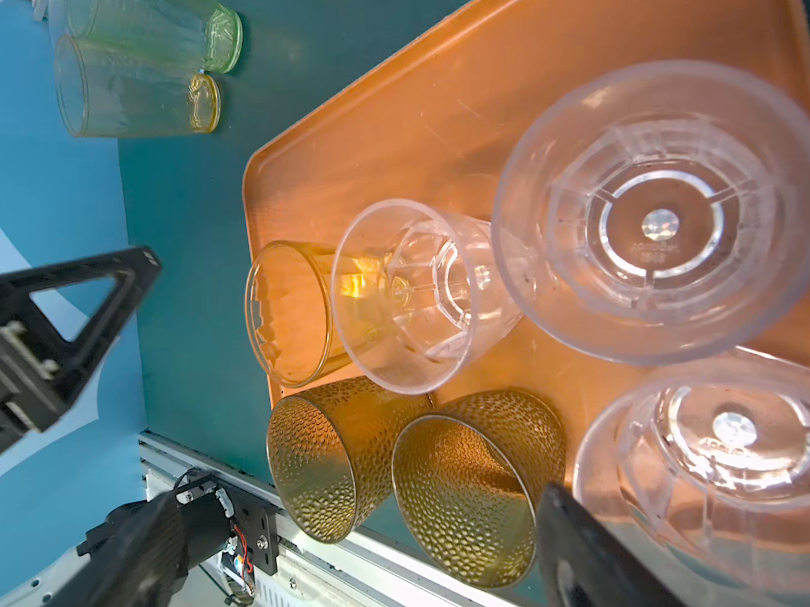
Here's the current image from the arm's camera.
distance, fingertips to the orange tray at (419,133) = 0.240 meters
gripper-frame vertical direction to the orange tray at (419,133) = up
